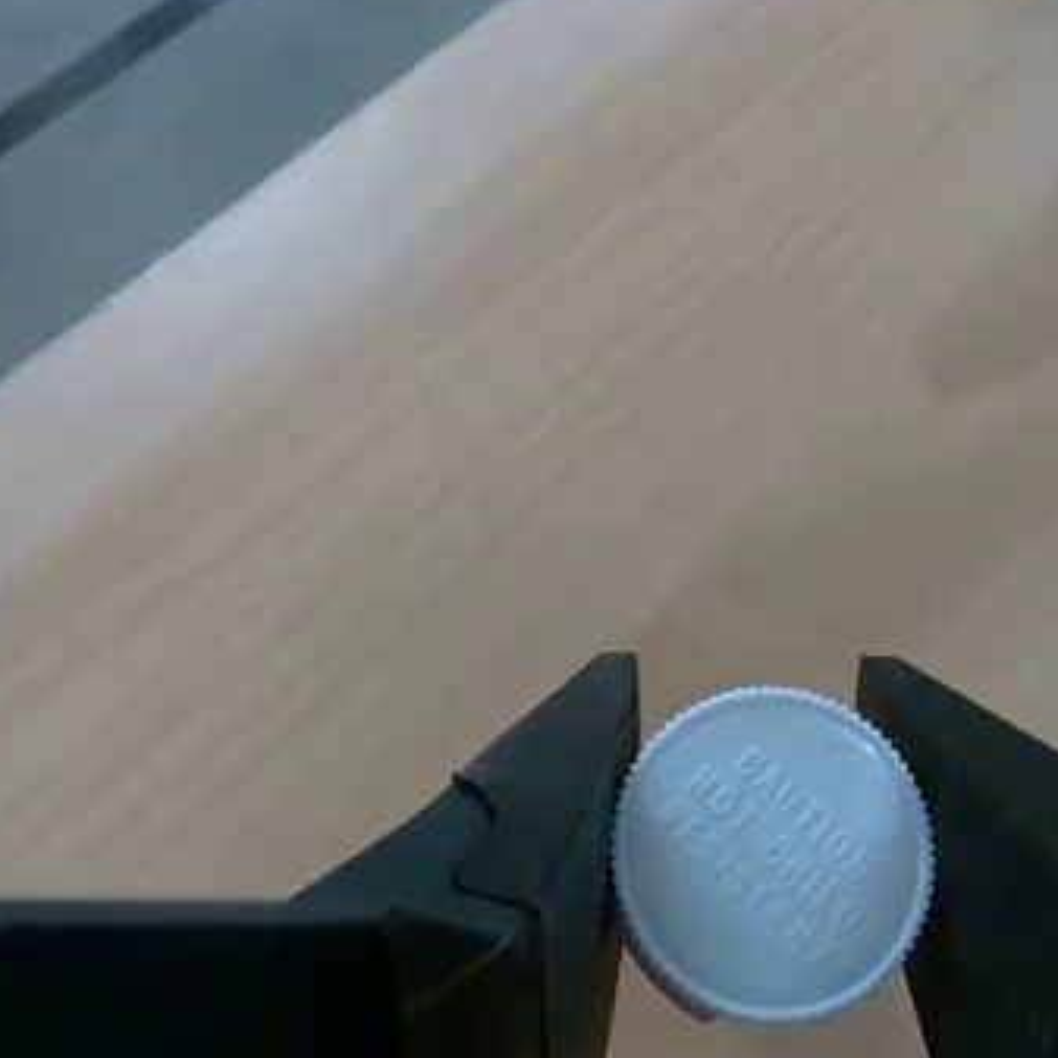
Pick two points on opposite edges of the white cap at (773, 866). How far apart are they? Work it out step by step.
Actual span ≈ 2.5 cm
Opposite edges: (773, 689), (773, 1021)
Apparent span = 1021 - 689 = 332 px
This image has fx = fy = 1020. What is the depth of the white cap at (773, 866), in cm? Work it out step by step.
Depth = focal length · actual span / apparent span = 1020 · 2.5 / 332 = 7.7 cm
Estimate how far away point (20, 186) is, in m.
1.227
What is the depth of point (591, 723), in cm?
8.5
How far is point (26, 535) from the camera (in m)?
0.160
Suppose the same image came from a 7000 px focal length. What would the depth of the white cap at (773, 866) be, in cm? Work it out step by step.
Depth = focal length · actual span / apparent span = 7000 · 2.5 / 332 = 52.7 cm
